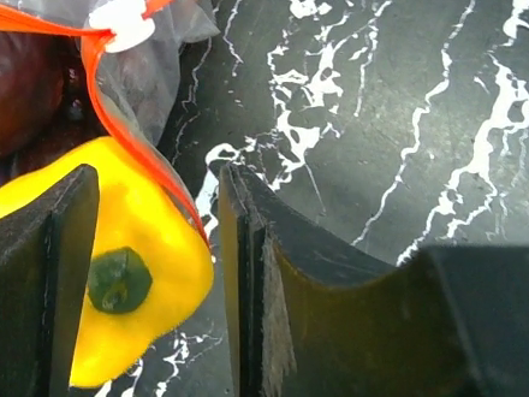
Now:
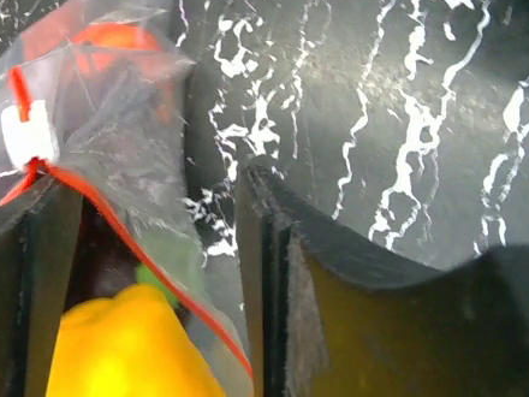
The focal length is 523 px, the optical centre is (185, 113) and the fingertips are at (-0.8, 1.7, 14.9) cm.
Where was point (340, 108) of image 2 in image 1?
[418, 68]
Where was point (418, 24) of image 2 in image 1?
out of view
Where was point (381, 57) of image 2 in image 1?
[476, 17]
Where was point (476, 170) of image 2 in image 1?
out of view
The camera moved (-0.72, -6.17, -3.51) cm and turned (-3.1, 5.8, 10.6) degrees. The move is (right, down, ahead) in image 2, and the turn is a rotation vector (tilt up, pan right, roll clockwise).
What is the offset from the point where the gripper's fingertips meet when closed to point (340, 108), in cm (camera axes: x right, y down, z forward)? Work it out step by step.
Match in image 1: (418, 68)
Lens distortion: small
Without the rotation = (418, 68) rotated by (3.1, -5.8, -10.6) degrees = (345, 6)
Parallax in y = 6 - 108 = -102 px
Pixels from centre = 6 - 113 = -107 px
Depth = (focal length · move down - pixels from centre · move ahead) / parallax = (523 · (-6.17) - (-107) · (-3.51)) / (-102) = (-3226.91 - 375.57) / (-102) = -3602.48 / (-102) = 35.3 cm
Right of the camera = (x - centre x) · depth / focal length = (340 - 185) · 35.3 / 523 = 10.5 cm
Down from the camera = (y - centre y) · depth / focal length = (108 - 113) · 35.3 / 523 = -0.3 cm
Offset = (right, down, depth) - fingertips = (10.5, -0.3, 35.3) - (-0.8, 1.7, 14.9) = (11.3, -2.0, 20.4) cm
Would the fingertips close on that exact spot? no
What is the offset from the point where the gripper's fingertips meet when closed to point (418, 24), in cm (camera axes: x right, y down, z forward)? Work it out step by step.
Match in image 1: out of view, so can't triangulate
Depth ≈ 34.0 cm
Right of the camera ≈ 15.3 cm
Down from the camera ≈ -5.8 cm
Offset = (right, down, depth) - fingertips = (15.3, -5.8, 34.0) - (-0.8, 1.7, 14.9) = (16.1, -7.5, 19.1) cm
Would the fingertips close on that exact spot? no
